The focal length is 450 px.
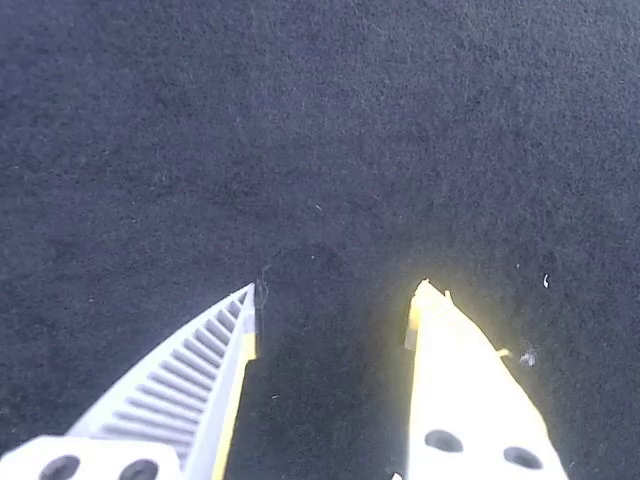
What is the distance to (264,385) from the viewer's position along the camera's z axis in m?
0.168

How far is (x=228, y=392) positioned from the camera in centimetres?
9.4

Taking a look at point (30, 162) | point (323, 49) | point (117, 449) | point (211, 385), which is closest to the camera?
point (117, 449)

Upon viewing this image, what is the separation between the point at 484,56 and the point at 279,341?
0.474 feet

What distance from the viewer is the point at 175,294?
15.6cm

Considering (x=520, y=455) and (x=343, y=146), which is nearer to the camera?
(x=520, y=455)

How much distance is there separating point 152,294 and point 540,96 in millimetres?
183

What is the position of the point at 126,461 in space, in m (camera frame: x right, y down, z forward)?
(-0.027, 0.033, 0.067)

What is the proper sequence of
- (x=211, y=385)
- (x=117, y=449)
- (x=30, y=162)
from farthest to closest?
(x=30, y=162)
(x=211, y=385)
(x=117, y=449)

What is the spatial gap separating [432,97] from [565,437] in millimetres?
176

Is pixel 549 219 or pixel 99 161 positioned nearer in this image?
pixel 99 161

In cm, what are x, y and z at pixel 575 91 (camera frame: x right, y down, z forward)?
(12.3, -6.6, 21.1)

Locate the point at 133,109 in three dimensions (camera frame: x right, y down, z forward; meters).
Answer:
(-0.057, -0.040, 0.148)

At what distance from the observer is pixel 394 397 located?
187mm

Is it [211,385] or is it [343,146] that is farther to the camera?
[343,146]

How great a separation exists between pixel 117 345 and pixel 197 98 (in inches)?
3.40

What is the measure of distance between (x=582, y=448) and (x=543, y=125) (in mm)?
161

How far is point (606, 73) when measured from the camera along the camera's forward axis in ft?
0.712

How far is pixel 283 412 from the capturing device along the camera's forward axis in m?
0.171

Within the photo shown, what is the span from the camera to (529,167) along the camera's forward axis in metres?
0.204

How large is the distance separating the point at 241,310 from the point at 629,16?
240 mm

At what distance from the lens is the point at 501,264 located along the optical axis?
202 millimetres

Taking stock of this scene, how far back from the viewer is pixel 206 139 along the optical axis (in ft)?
0.511
